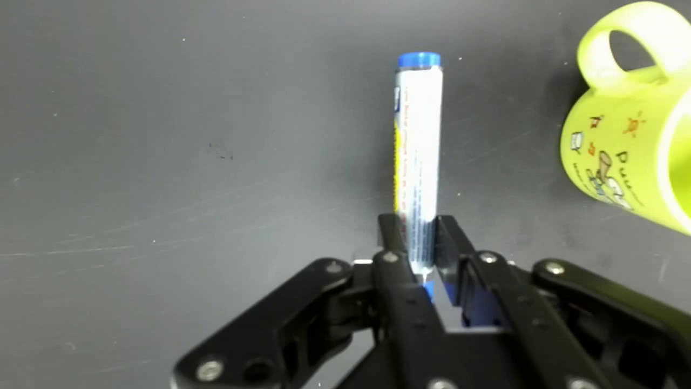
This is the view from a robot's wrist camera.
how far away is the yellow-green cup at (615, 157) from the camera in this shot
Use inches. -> Approx. 7.7 inches
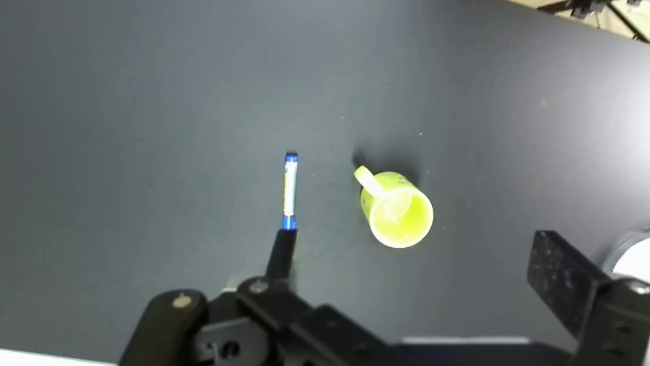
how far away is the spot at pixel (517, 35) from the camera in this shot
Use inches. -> Approx. 24.4 inches
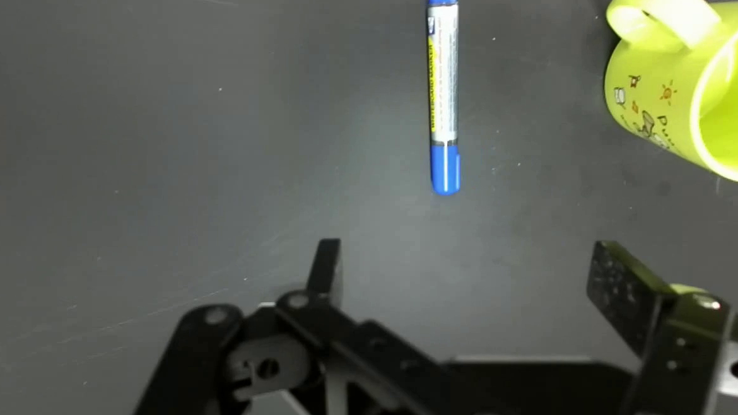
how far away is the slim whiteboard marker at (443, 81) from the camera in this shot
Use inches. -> Approx. 11.5 inches
